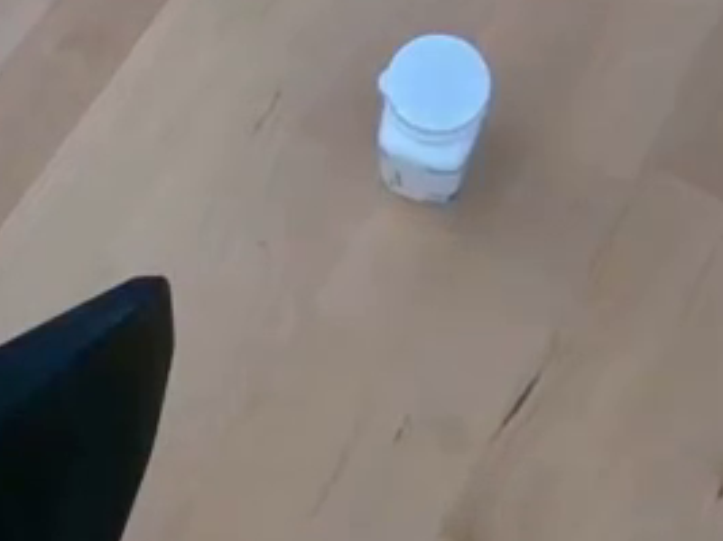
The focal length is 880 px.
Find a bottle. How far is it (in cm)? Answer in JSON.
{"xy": [431, 117], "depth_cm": 32.2}
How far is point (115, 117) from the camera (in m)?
0.415
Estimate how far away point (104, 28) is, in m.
0.429
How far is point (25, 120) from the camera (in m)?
0.416
